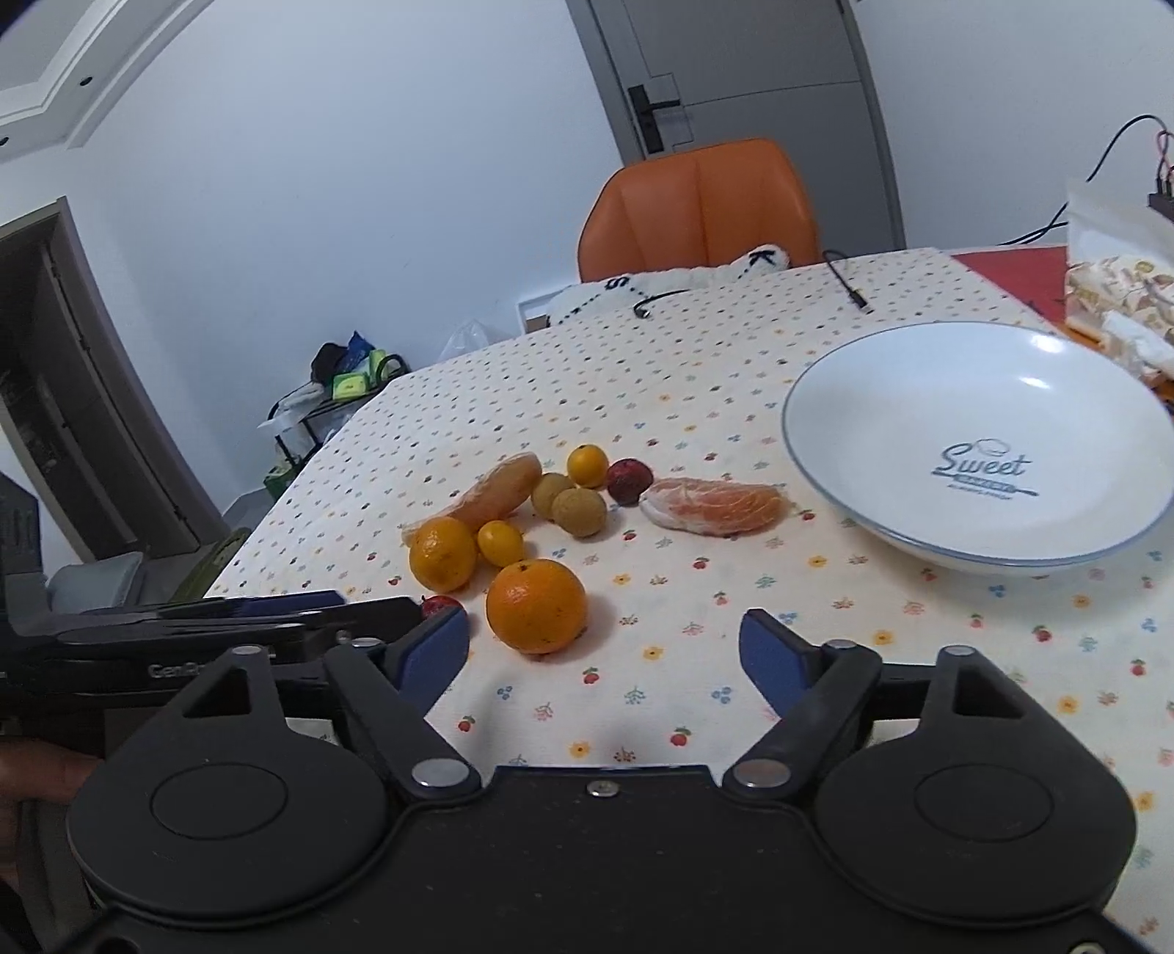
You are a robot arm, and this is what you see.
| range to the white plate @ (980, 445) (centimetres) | 23.2 |
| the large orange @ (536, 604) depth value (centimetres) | 21.3 |
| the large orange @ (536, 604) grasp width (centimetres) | 4.2 |
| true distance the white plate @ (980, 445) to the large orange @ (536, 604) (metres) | 0.230 |
